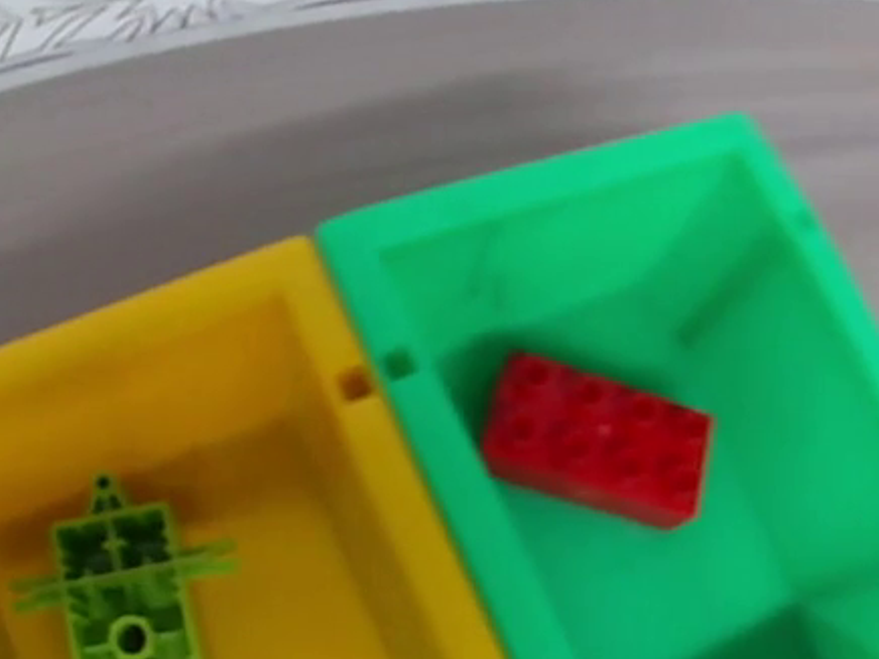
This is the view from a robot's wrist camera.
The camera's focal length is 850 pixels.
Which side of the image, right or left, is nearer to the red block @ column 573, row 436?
right
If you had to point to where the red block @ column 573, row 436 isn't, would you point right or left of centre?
left
